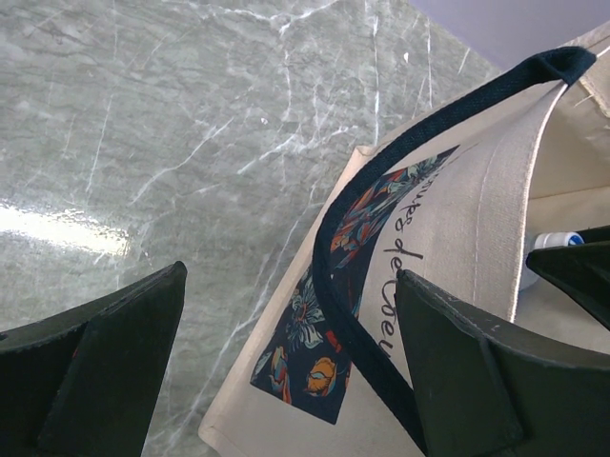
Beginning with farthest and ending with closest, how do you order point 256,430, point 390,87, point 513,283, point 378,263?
point 390,87
point 256,430
point 378,263
point 513,283

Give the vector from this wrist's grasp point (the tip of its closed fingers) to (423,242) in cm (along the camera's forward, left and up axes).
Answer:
(4.9, -7.0, 1.2)

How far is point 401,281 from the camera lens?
0.139 meters

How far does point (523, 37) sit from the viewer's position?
0.563 m

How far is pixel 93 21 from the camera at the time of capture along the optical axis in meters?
0.322

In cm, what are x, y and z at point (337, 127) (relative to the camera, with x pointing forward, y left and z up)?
(43.7, -4.0, 12.2)

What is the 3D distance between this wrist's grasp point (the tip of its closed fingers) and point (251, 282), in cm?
21.7

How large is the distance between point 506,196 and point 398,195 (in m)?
0.125

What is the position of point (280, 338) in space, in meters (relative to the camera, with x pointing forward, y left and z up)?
(0.302, 0.019, -0.087)

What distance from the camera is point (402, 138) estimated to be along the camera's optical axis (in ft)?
0.813

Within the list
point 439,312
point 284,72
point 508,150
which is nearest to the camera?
point 439,312

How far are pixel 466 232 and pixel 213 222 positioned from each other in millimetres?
238

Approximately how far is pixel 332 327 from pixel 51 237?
0.230m

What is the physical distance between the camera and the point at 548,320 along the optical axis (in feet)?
0.917

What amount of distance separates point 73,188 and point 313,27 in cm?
32.0

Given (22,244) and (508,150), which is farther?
(22,244)

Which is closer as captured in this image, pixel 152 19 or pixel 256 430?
pixel 256 430

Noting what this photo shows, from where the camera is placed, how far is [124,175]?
1.041ft

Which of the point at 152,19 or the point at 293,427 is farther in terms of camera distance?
the point at 152,19

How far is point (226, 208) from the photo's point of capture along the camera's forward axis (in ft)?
1.173

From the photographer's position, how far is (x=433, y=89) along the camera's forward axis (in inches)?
20.91

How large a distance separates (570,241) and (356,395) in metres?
0.183

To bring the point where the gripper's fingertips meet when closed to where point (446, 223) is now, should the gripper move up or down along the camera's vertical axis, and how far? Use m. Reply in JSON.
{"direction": "up", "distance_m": 0.021}

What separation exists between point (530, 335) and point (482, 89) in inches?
7.11

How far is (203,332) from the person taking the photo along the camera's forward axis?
0.331 m

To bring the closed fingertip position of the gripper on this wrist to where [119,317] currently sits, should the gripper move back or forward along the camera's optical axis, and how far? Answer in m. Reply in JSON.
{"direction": "back", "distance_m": 0.052}

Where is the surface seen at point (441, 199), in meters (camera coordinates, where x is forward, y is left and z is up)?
(0.200, -0.074, 0.017)
